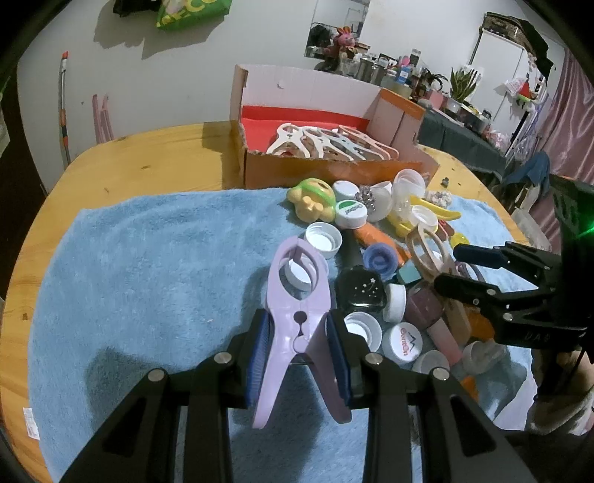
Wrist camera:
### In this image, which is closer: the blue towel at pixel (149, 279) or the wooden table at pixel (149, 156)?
The blue towel is closer to the camera.

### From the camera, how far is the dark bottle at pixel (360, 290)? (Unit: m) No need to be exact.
0.15m, roughly.

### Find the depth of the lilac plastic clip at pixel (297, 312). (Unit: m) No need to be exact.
The camera is 0.12m from the lilac plastic clip at pixel (297, 312).

